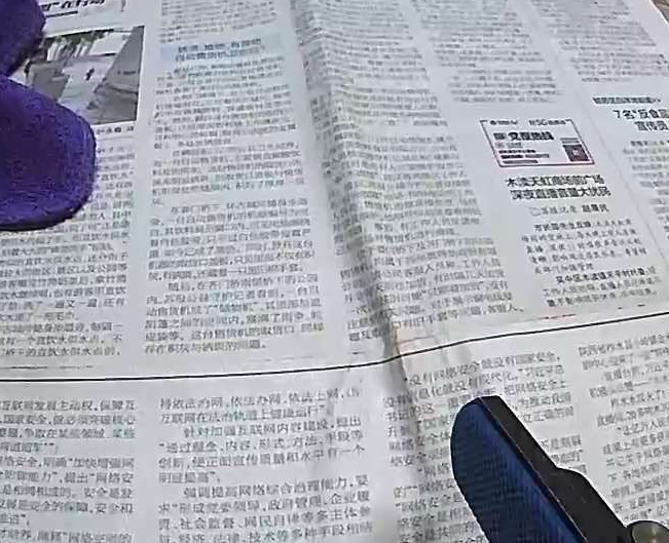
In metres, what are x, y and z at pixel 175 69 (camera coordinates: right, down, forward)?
(-0.059, -0.077, 0.226)

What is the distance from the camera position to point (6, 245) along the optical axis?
17.9cm

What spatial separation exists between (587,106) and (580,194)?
0.05 m

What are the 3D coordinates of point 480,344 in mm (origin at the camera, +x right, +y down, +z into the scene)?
(40, 20, 170)

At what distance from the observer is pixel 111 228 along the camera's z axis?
0.19m

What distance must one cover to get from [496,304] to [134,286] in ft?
0.34

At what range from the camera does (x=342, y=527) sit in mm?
144

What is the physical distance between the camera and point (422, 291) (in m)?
0.18

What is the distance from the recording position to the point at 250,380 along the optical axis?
163mm

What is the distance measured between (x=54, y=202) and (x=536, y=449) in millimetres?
158

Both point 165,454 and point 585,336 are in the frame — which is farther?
point 585,336

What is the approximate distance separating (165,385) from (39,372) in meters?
0.04

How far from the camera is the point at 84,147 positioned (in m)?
0.19

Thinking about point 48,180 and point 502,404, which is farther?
point 48,180

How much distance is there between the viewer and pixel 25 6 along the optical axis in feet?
0.71

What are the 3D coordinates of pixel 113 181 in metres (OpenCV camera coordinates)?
(-0.071, -0.029, 0.196)

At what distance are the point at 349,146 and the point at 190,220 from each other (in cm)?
5.8

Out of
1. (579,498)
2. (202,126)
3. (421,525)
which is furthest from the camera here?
(202,126)

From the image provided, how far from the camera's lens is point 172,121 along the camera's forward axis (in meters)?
0.21

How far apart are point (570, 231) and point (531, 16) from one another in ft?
0.39

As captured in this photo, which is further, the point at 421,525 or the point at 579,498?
the point at 421,525

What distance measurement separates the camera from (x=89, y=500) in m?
0.14

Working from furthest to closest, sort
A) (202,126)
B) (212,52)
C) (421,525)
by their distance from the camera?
(212,52) > (202,126) > (421,525)
